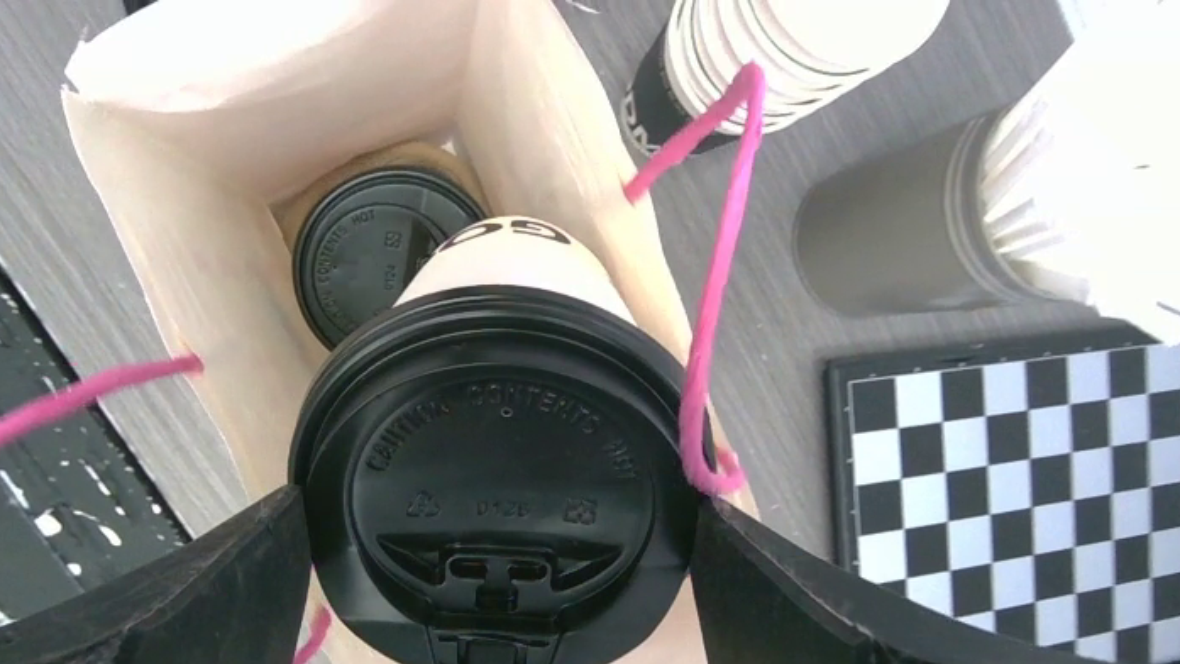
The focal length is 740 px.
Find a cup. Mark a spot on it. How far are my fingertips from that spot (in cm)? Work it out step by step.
Where the fingertips would meet: pixel (500, 505), depth: about 14.9 cm
Cup: pixel (501, 500), depth: about 13.8 cm
Forward = object depth - fingertip depth = 13.8 - 14.9 = -1.1 cm
Right of the fingertips: about 0.0 cm
Down from the fingertips: about -0.2 cm
Distance = sqrt(forward^2 + right^2 + down^2) = sqrt((-1.1)^2 + 0.0^2 + (-0.2)^2) = 1.1 cm
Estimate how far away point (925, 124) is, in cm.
51.4
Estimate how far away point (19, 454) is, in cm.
41.0
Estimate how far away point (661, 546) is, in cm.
14.1
